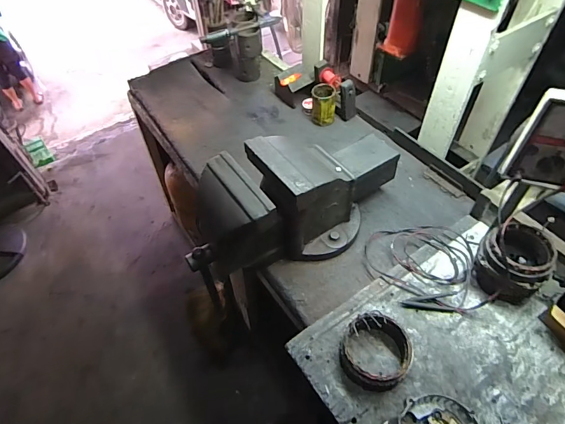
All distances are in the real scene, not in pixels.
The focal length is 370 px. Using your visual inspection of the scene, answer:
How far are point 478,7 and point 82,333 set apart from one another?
6.124 feet

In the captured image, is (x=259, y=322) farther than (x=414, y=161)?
Yes

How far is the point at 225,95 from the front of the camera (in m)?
1.420

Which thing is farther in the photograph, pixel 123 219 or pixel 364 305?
pixel 123 219

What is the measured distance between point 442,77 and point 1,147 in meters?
2.041

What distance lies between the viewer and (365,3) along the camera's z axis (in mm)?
1578

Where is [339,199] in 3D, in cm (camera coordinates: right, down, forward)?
(13.2, -2.9, 86.2)

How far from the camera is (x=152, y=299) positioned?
176.0 centimetres

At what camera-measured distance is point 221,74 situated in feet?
4.978

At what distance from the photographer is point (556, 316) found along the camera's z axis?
2.336 feet

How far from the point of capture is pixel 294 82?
1.292 meters

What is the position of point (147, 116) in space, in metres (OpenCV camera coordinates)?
(-0.517, -0.367, 1.400)

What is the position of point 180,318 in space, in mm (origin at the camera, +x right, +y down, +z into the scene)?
(-471, 491, 1686)

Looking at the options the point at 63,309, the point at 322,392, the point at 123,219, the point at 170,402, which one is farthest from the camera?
the point at 123,219

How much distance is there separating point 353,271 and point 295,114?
0.641 meters

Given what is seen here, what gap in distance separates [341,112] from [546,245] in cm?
71.6

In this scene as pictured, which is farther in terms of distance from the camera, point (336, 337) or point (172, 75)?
point (172, 75)

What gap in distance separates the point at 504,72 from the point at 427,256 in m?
0.761

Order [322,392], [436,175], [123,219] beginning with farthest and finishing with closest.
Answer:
[123,219], [436,175], [322,392]

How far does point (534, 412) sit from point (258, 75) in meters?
1.306

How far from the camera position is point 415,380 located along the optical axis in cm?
71.0

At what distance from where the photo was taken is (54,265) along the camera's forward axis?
186.1cm

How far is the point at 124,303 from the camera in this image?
1.734 m
